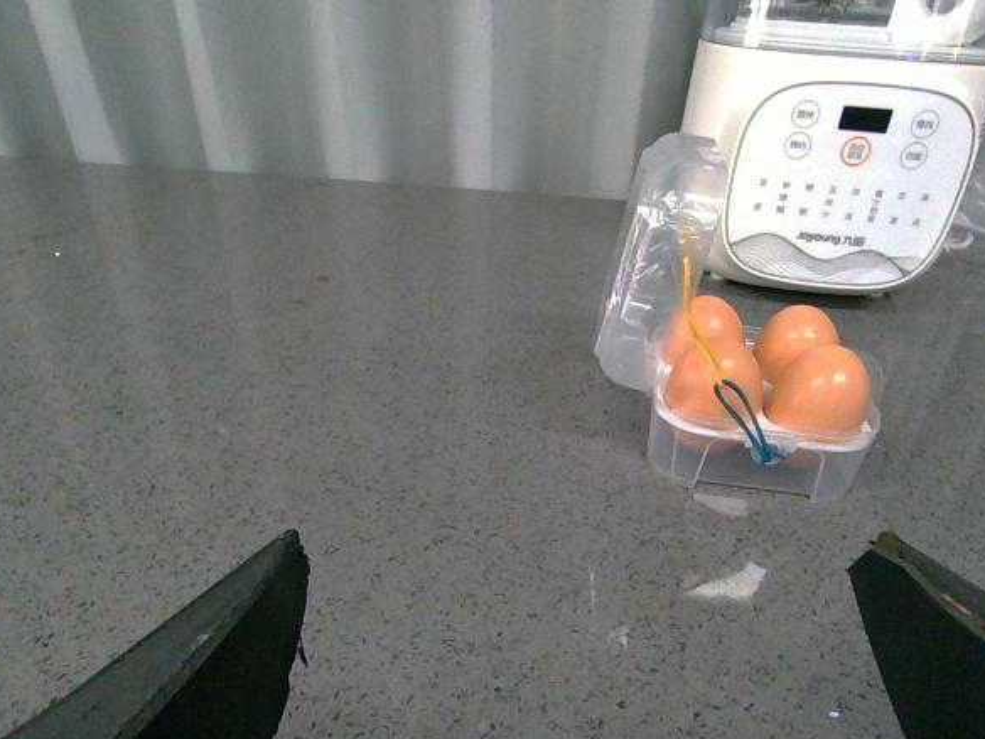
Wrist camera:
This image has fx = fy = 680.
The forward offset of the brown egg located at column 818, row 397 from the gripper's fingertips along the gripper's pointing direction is 18 centimetres.
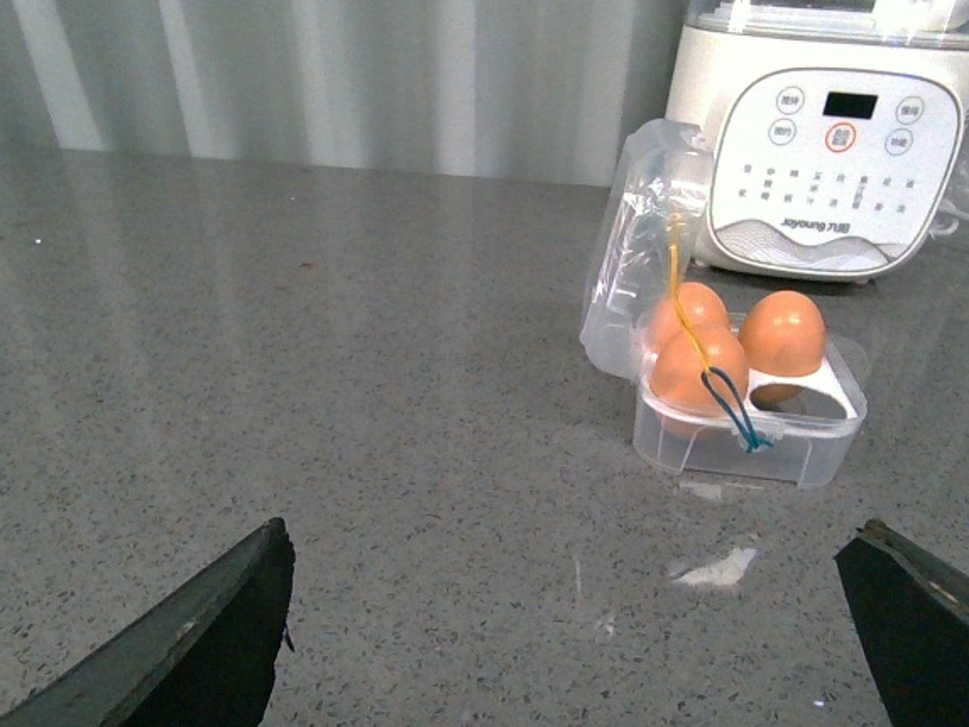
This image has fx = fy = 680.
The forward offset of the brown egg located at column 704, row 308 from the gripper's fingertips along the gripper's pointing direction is 23 centimetres.
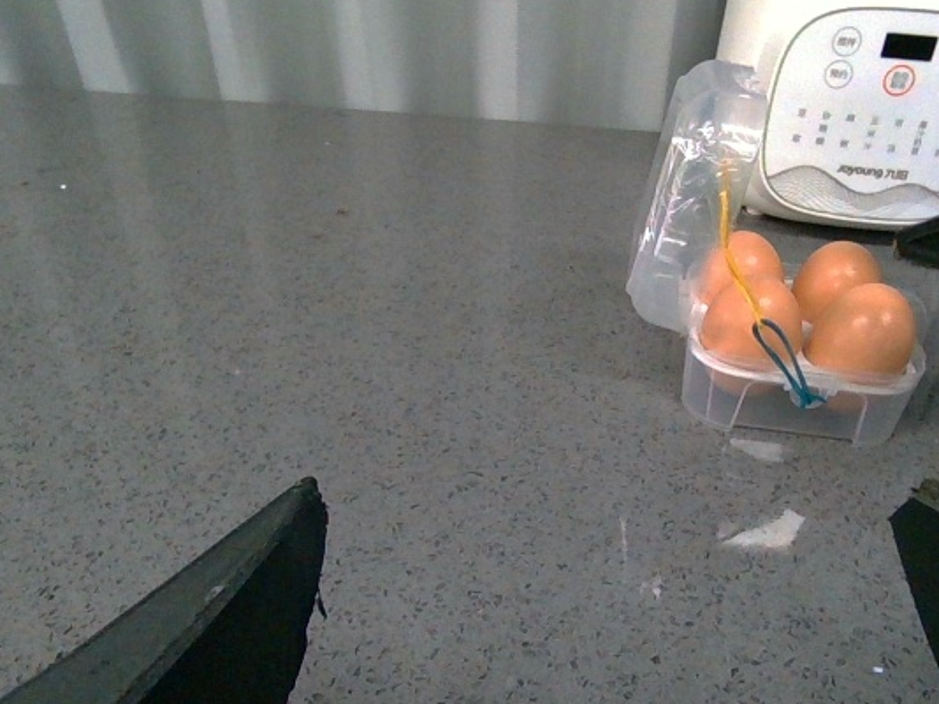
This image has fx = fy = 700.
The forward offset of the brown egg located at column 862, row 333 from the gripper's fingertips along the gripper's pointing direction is 18 centimetres.
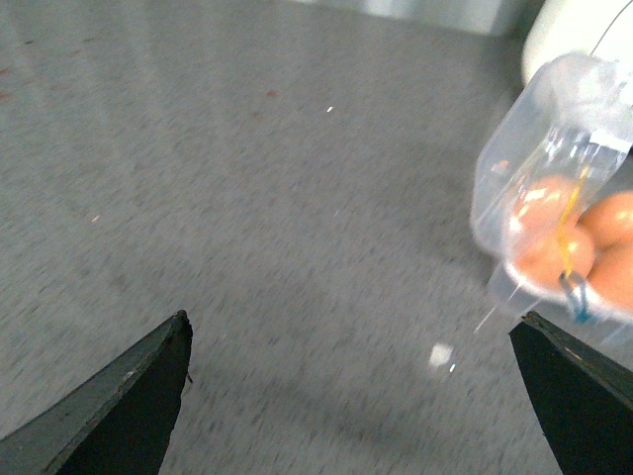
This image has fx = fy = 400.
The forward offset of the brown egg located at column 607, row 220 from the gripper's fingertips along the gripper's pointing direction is 16 centimetres.
